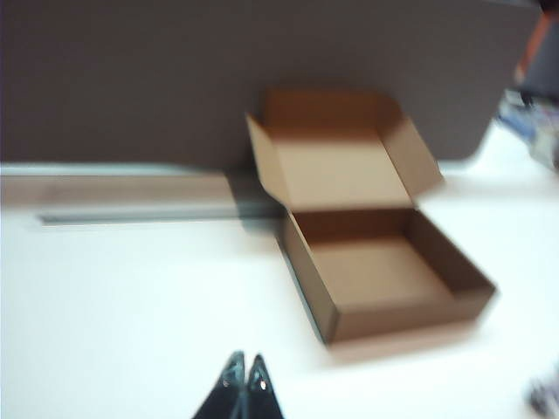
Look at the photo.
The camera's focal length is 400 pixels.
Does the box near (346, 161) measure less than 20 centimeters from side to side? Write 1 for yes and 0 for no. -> 0
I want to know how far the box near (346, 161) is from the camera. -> Estimated at 63.4 centimeters.
